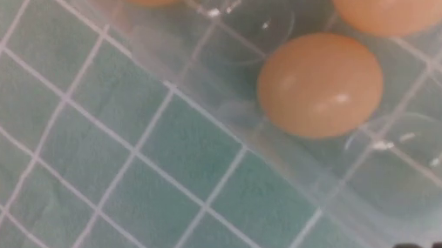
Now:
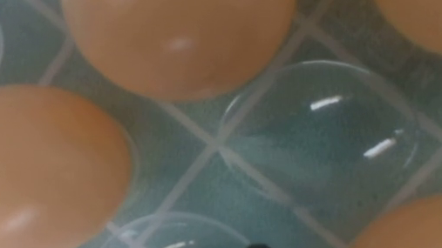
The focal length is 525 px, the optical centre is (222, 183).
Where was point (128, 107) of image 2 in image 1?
out of view
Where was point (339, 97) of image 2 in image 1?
out of view
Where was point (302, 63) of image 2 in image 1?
out of view
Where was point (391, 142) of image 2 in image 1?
out of view
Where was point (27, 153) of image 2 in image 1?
out of view
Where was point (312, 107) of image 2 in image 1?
out of view
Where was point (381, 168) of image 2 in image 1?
out of view
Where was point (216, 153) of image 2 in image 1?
out of view
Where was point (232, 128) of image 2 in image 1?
out of view
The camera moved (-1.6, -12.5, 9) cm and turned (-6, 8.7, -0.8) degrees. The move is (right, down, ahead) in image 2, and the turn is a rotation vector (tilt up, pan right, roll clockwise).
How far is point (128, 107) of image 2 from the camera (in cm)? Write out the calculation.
In image 1: out of view, so can't triangulate
Estimated depth ≈ 14.6 cm
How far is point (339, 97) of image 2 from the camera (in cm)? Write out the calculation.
In image 1: out of view, so can't triangulate
Estimated depth ≈ 13.8 cm
